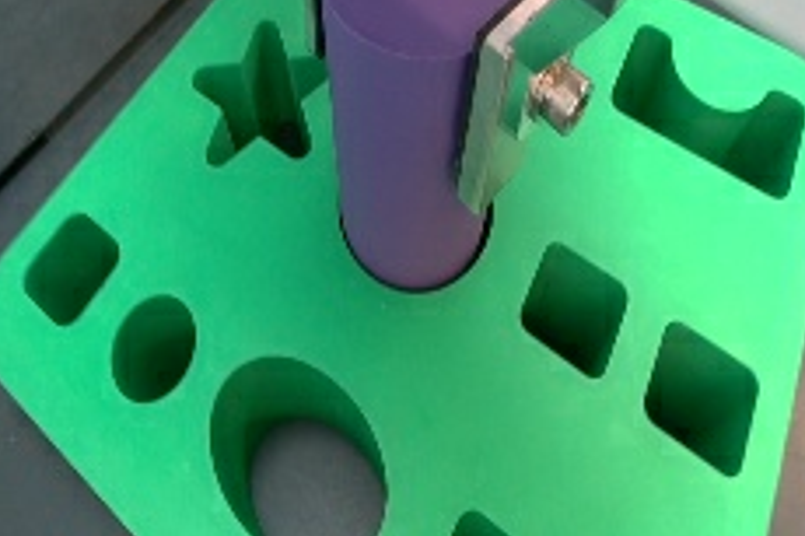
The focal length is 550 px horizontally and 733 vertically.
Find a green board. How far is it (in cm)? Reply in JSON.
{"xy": [145, 246], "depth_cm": 18.5}
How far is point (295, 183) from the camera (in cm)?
19.2
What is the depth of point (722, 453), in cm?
16.2
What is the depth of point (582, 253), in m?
0.176
